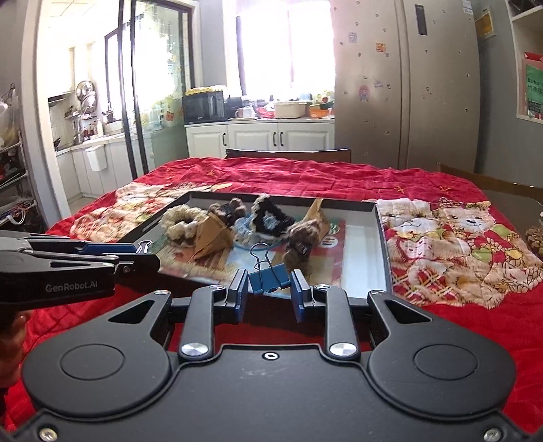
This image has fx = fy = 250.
[request] How far away does the spot at pixel (257, 48) sit from the point where this was shot? (Unit: cm) Answer in JSON.
[reply] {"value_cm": 212}
[request] How much farther from the viewer is the spot at pixel (170, 110) than the spot at pixel (367, 53)? (Unit: cm) Answer in JSON.
[reply] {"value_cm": 98}
[request] How distant is the spot at pixel (257, 48) from the spot at pixel (88, 125)? (Unit: cm) Answer in JSON.
[reply] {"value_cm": 287}
[request] What's the length of the vector from the spot at pixel (484, 184) to the spot at pixel (170, 110)? (Unit: cm) Answer in JSON.
[reply] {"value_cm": 240}
[request] Answer this for the image: the spot at pixel (429, 190) closer to the camera than the spot at pixel (209, 9)? Answer in JSON.
[reply] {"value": true}
[request] Find the depth of the spot at pixel (484, 184). (Unit: cm) Answer in JSON.
[reply] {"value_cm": 60}
